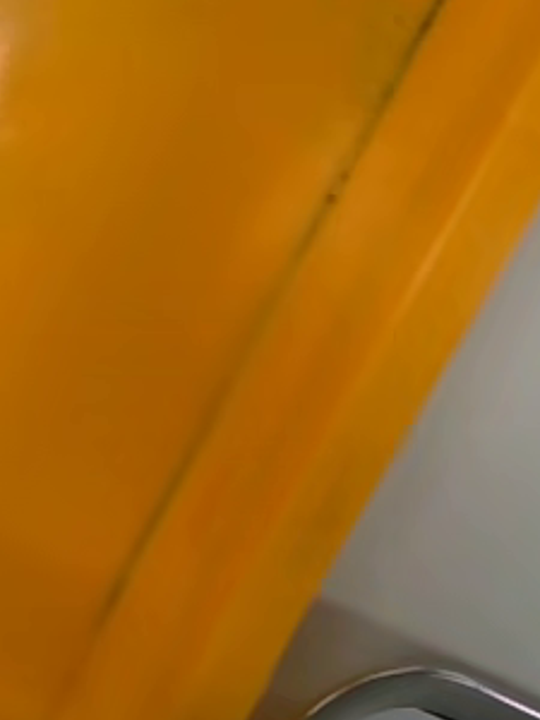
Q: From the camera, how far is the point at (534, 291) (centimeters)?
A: Around 27.0 cm.
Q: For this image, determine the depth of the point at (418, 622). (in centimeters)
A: Roughly 28.1 cm from the viewpoint.
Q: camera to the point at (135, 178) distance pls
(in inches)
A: Estimated at 9.3 in.
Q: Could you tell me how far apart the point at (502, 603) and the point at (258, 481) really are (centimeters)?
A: Best guess: 11.4 cm.
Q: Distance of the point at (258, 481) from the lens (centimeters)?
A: It's about 21.0 cm away.
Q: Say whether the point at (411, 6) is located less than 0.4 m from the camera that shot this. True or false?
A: True.
